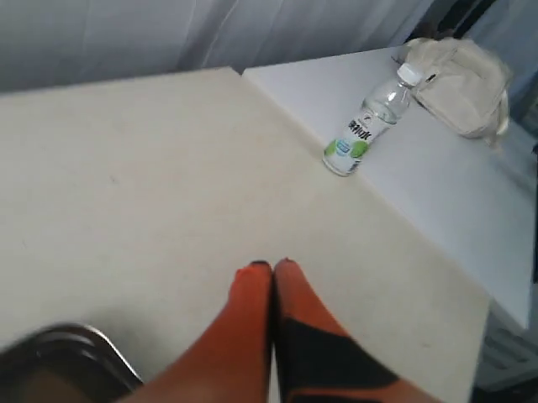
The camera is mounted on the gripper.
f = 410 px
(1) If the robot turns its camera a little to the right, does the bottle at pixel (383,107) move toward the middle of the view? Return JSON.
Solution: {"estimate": "yes"}
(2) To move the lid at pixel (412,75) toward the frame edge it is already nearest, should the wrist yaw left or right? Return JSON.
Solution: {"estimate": "left"}
